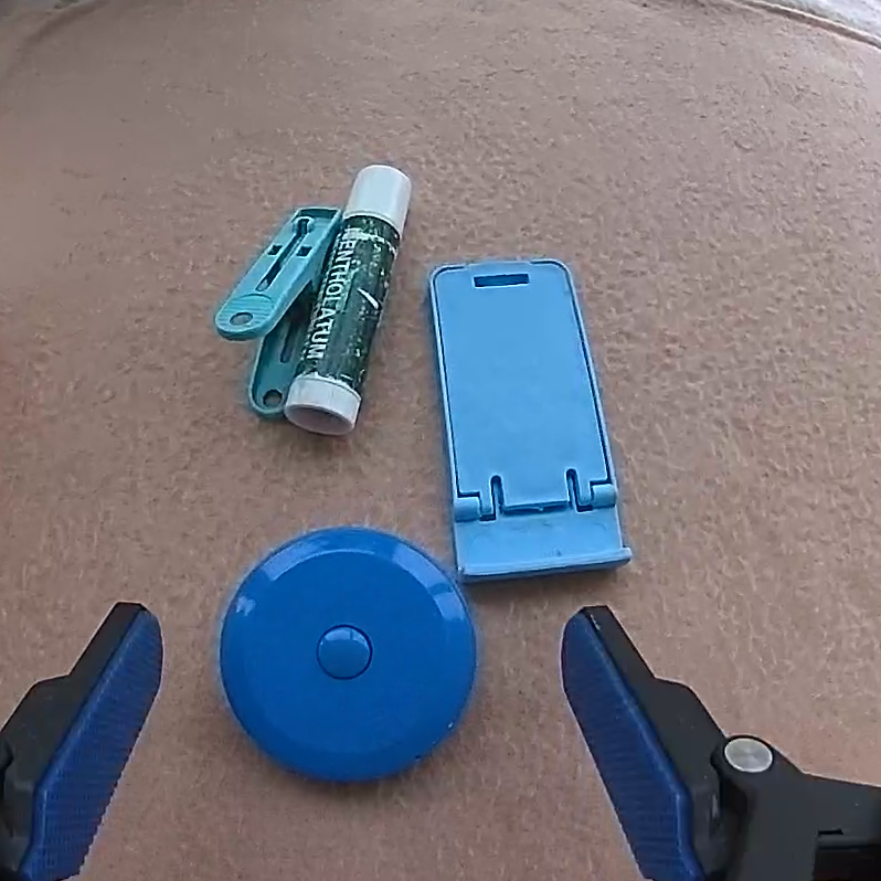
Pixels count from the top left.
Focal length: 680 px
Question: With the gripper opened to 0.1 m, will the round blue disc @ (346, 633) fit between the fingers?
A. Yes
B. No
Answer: A. Yes

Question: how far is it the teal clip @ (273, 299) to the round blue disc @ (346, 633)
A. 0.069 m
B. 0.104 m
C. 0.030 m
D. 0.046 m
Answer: A. 0.069 m

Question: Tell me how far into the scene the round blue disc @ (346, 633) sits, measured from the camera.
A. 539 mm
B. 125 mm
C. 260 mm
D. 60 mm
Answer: B. 125 mm

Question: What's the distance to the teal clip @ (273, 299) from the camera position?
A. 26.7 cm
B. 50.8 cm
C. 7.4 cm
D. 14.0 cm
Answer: D. 14.0 cm

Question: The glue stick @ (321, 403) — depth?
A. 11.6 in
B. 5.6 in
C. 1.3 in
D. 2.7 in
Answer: B. 5.6 in

